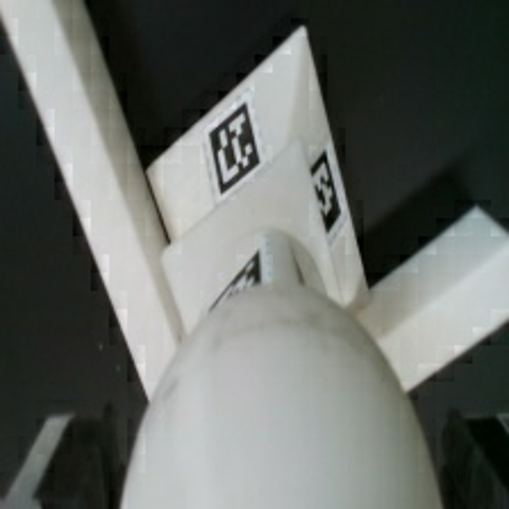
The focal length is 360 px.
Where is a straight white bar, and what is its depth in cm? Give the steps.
Location: (92, 171)
Edges: (73, 199), (142, 172)
Span in pixels = sqrt((142 - 73)^2 + (199 - 172)^2) = 74 px
Physical span ≈ 3.2 cm
Distance = focal length * physical span / span in pixels = 360 * 3.2 / 74 = 15.6 cm
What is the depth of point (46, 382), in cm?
20.8
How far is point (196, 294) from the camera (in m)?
0.128
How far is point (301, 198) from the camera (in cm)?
12.3
